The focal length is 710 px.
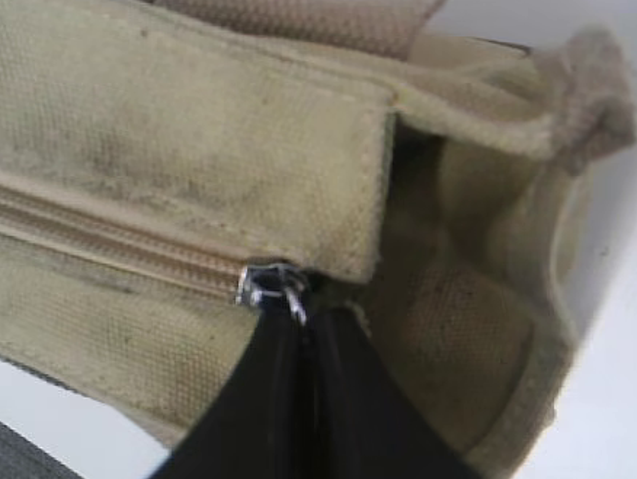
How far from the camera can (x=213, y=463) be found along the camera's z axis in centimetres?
7.7

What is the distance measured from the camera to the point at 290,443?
8.6 centimetres

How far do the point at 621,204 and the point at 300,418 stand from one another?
8.00 inches

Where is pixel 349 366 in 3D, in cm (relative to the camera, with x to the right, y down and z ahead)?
(0.4, 1.7, 9.8)

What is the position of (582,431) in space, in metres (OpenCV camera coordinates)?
(0.105, 0.076, 0.288)

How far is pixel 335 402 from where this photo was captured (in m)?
0.090

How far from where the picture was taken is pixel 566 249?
276 mm

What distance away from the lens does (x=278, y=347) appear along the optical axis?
0.341 feet

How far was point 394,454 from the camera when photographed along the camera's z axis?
78mm

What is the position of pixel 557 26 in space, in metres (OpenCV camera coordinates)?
(0.088, -0.078, 0.262)

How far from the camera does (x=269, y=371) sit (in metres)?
0.097

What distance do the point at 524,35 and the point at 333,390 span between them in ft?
0.700

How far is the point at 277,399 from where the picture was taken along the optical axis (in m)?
0.090

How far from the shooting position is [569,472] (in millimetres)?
294
